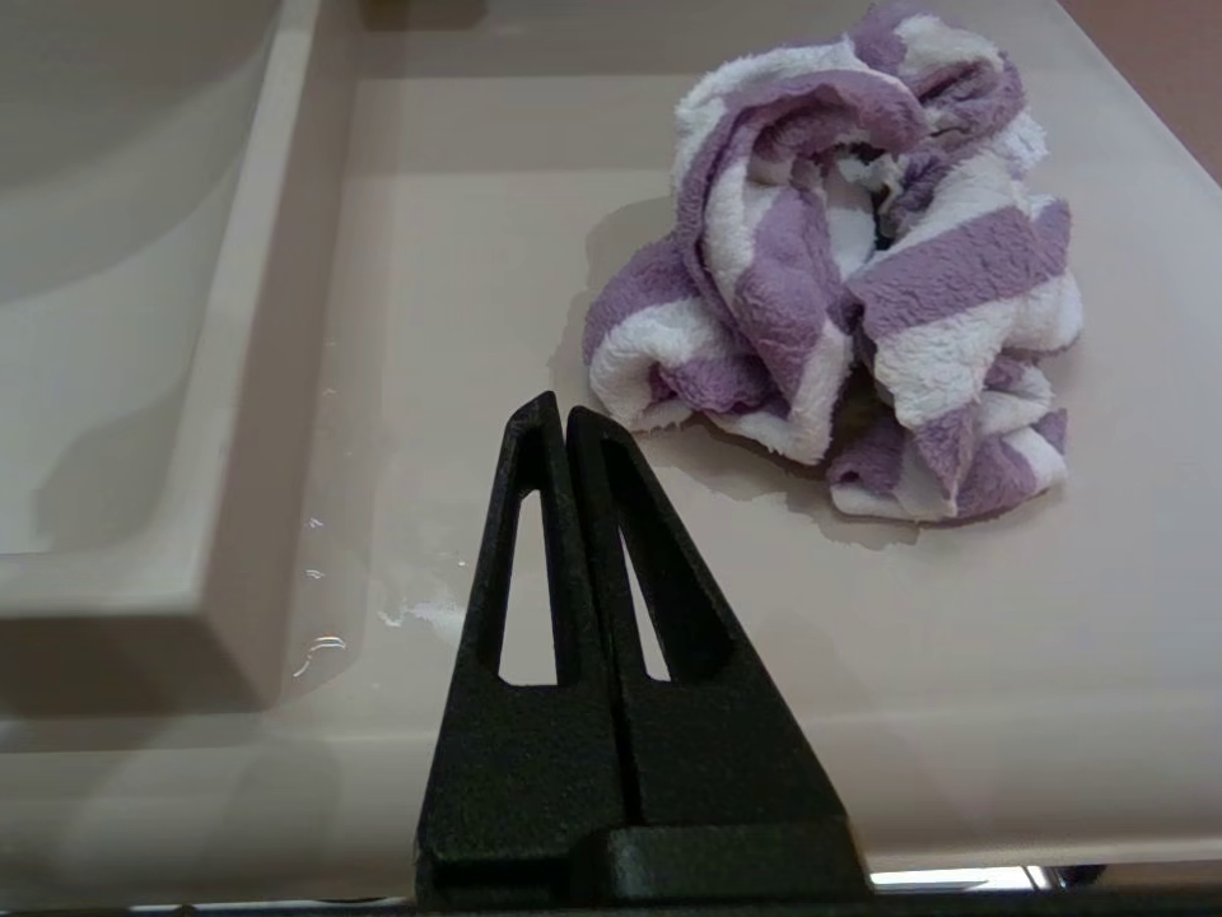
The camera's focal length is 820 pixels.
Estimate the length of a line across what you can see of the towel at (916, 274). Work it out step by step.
Physical size ≈ 13.5 cm
Endpoints: (672, 179), (1076, 337)
Size in pixels = √((1076 - 672)² + (337 - 179)²) = 434 px
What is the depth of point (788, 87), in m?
0.219
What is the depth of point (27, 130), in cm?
39.5
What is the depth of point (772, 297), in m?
0.218
